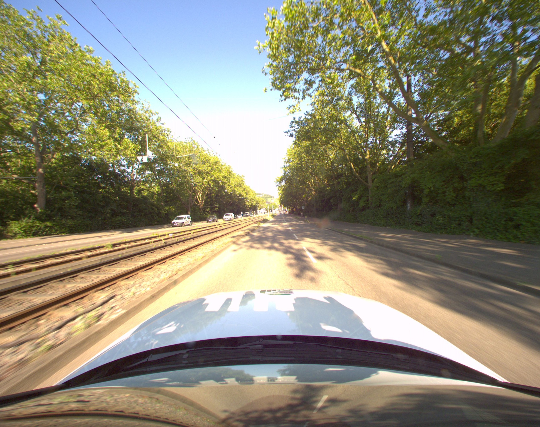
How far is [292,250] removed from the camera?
27.8 feet

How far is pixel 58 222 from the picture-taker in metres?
18.8

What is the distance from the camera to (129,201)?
27.1 m

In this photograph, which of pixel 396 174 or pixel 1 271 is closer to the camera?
pixel 1 271

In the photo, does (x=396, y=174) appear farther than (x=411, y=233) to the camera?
Yes

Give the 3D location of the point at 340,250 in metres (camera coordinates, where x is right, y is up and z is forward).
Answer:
(2.78, -1.55, 8.39)

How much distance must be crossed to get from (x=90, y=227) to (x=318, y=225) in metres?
25.4

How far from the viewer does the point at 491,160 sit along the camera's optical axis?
7819mm

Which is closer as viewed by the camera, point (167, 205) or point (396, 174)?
point (396, 174)

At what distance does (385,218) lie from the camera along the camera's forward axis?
16831 millimetres

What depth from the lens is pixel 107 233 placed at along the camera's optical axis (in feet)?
68.4

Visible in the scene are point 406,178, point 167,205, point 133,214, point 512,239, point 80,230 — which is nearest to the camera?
point 512,239

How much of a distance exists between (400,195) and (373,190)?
277cm

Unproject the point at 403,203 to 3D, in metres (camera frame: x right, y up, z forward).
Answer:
(10.19, 0.65, 15.86)

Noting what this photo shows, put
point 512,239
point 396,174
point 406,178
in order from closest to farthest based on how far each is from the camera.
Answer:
point 512,239 < point 406,178 < point 396,174

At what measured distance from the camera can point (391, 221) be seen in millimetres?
16108

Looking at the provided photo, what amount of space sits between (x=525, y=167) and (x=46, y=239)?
29894mm

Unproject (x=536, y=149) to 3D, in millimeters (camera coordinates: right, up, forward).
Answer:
(9644, 2264, 7430)

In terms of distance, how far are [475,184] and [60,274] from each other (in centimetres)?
1556

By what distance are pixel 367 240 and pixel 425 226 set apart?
462 cm

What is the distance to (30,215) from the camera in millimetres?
17115

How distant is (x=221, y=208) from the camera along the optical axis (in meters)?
71.4

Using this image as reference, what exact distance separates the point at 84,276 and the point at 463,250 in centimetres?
1140
